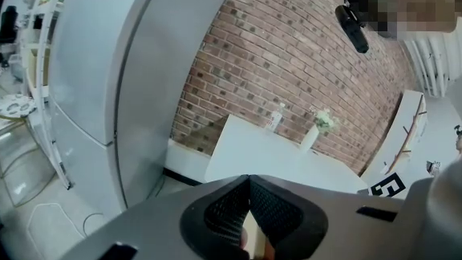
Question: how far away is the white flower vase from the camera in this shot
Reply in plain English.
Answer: The white flower vase is at a depth of 76.5 centimetres.

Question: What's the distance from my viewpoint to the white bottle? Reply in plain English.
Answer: The depth of the white bottle is 72.3 centimetres.

